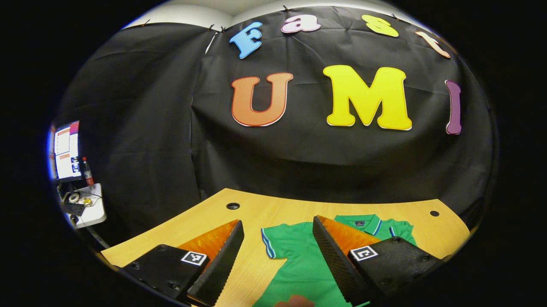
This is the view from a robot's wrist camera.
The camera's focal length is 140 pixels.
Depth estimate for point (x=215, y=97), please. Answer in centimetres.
58.7
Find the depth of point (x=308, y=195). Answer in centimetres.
54.4
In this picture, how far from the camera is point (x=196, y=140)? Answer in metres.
0.678
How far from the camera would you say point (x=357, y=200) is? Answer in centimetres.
47.7
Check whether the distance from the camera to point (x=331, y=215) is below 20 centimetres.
No.
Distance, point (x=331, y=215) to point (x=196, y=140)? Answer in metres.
0.766
